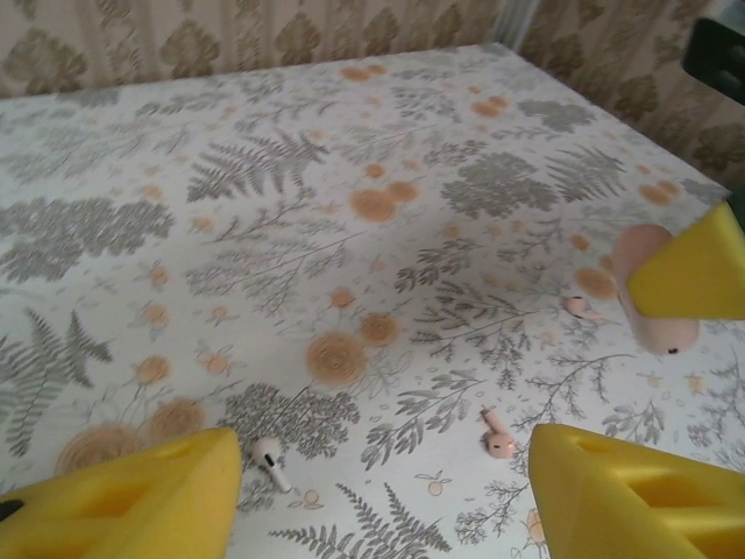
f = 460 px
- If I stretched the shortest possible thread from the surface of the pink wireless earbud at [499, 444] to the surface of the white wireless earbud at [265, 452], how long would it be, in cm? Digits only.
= 12.4
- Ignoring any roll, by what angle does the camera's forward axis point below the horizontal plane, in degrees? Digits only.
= 47
